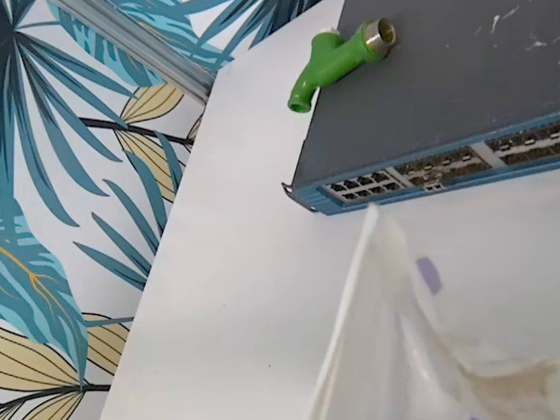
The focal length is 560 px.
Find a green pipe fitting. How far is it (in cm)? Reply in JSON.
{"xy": [337, 54], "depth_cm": 43.5}
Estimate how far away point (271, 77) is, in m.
0.669
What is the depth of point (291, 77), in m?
0.626
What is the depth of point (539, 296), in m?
0.301
